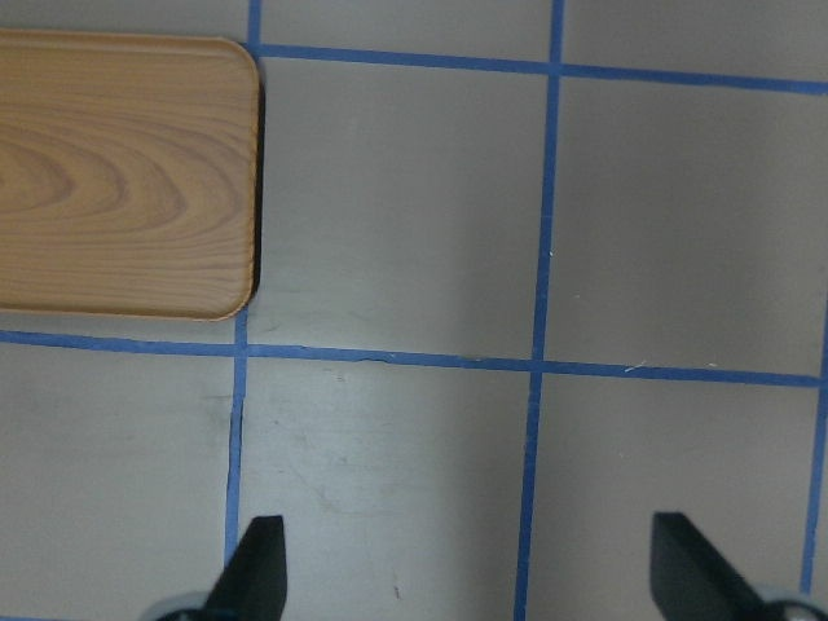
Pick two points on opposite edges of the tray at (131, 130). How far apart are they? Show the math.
Actual span ≈ 22.1 cm
Edges: (122, 314), (130, 36)
Span in pixels = √((130 - 122)² + (314 - 36)²) = 278 px
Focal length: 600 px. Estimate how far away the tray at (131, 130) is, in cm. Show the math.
Depth = focal length × actual span / span in pixels = 600 × 22.1 / 278 = 47.7 cm
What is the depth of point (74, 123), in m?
0.475
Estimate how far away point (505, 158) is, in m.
0.485
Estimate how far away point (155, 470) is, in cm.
49.0
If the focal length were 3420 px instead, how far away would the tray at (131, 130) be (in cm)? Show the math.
Depth = focal length × actual span / span in pixels = 3420 × 22.1 / 278 = 271.9 cm
